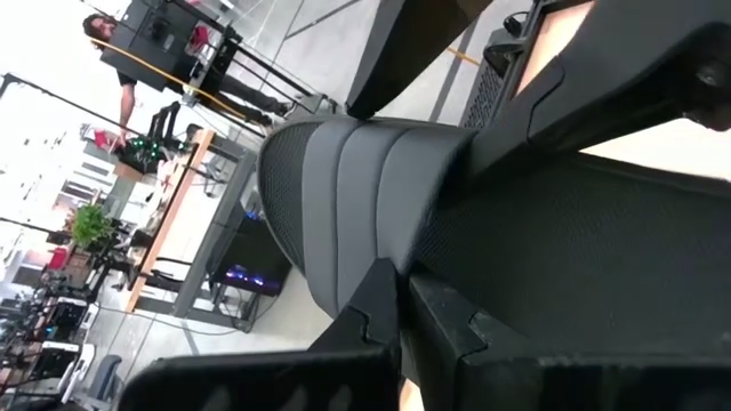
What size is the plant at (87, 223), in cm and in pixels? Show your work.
Physical span: about 21.0 cm
Edge pixels: (80, 208), (96, 239)
Span in the image = sqrt((96 - 80)^2 + (239 - 208)^2) = 35 px
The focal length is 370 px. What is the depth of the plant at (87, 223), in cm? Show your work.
Distance = focal length * physical span / span in the image = 370 * 21.0 / 35 = 222.0 cm
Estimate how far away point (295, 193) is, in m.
0.158
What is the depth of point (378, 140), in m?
0.121
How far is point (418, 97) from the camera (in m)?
2.262
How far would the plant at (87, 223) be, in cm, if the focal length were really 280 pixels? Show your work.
Distance = focal length * physical span / span in the image = 280 * 21.0 / 35 = 168.0 cm
